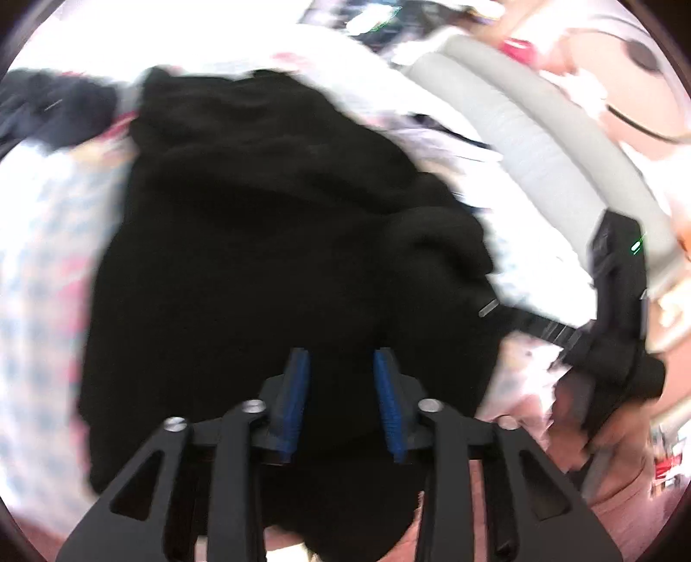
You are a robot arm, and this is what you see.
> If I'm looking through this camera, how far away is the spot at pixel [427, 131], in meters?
Depth: 0.382 m.
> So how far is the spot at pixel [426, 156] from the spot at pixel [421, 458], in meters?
About 0.439 m, straight-line.
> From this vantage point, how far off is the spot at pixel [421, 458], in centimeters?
Estimated at 6.8 cm.
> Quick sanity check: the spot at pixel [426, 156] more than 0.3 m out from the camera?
yes
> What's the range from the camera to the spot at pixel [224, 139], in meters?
Estimated at 0.236 m.
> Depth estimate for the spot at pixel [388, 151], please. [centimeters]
32.3 cm from the camera.
